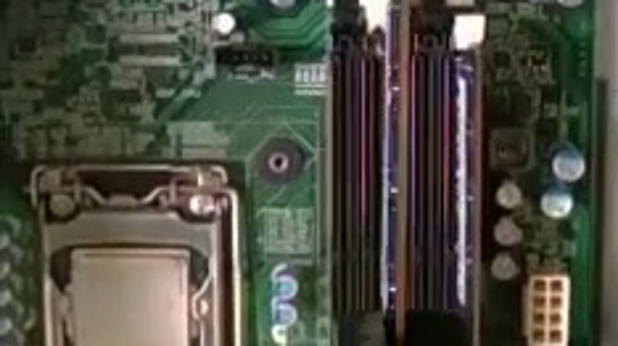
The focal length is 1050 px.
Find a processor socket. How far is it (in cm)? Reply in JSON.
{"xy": [138, 239], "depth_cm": 26.7}
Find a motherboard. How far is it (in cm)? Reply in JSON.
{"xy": [14, 212], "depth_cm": 27.0}
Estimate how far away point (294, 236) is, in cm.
27.0
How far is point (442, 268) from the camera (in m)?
0.251
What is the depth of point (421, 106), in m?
0.258
